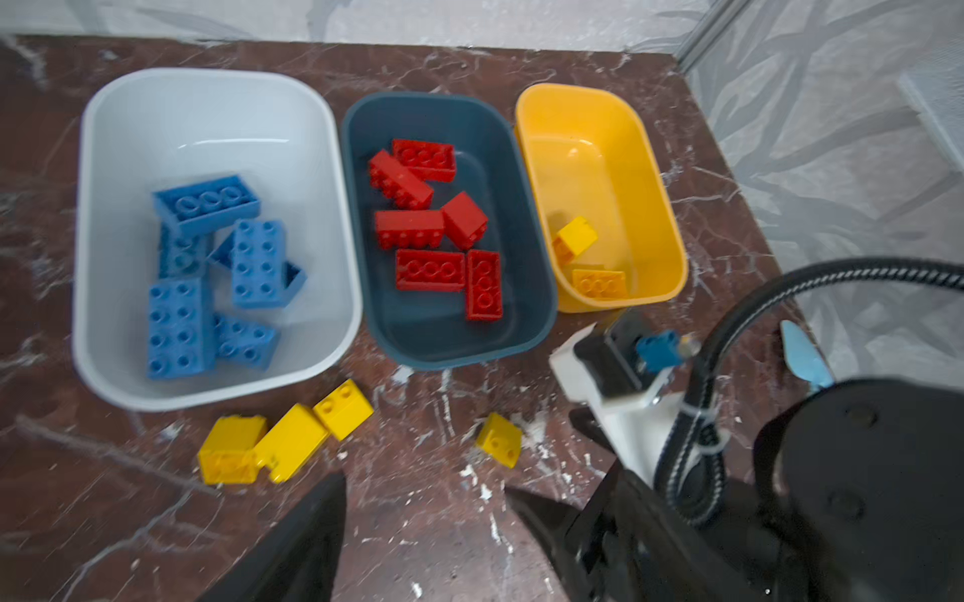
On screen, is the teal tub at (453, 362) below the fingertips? Nope.
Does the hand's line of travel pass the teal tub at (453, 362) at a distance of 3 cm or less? Nope
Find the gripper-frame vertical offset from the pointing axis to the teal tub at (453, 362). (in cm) The up/down move of the end effector in its own frame that lines it up with the teal tub at (453, 362) is 6.9 cm down.
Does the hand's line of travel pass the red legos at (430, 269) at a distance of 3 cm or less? Nope
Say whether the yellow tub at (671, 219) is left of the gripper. Nope
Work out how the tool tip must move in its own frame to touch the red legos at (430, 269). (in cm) Shift 4.6 cm to the left, 3.5 cm down and 23.9 cm forward.
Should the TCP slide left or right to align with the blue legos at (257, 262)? Going by the photo, left.
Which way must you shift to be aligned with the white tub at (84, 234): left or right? Left, as far as I can tell.
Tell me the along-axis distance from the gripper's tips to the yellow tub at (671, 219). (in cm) 30.8 cm in the pointing direction.
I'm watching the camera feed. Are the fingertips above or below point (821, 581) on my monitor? In the image, the fingertips are above point (821, 581).
